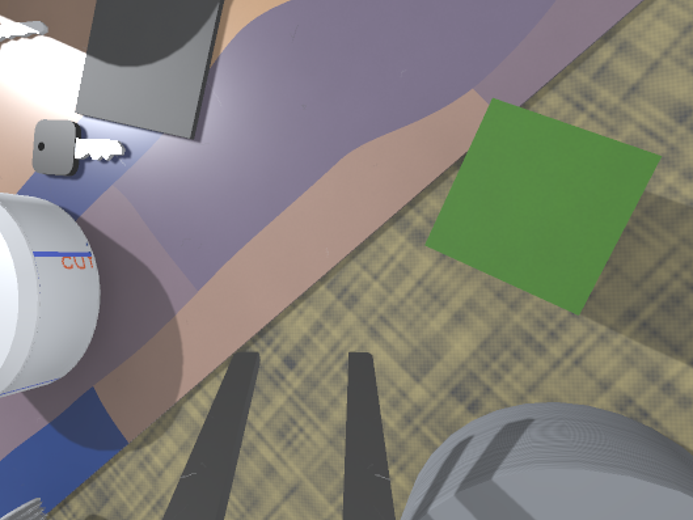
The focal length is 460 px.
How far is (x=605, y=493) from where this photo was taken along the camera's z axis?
0.096 metres

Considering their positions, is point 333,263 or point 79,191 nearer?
point 333,263

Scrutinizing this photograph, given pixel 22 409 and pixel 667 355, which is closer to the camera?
pixel 667 355

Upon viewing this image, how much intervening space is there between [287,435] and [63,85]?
180 millimetres

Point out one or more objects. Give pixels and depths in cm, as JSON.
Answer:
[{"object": "tile", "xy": [151, 50], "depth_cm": 18.7}, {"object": "key", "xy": [67, 147], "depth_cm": 20.1}, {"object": "block", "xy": [541, 203], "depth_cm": 10.7}, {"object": "can", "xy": [9, 295], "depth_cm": 16.7}]

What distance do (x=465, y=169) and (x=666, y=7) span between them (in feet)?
0.281

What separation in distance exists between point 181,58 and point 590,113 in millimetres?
151

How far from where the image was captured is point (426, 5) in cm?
15.3

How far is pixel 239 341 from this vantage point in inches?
6.98

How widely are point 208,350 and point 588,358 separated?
0.447ft

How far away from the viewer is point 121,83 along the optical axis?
7.55 inches

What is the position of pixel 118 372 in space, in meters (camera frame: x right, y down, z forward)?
(-0.097, 0.048, 0.196)

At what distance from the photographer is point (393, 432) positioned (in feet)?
0.524

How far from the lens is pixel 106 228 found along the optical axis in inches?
7.79

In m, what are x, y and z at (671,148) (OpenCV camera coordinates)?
(0.096, -0.033, 0.132)

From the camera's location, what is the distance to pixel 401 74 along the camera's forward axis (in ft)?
0.513

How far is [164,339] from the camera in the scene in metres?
0.189
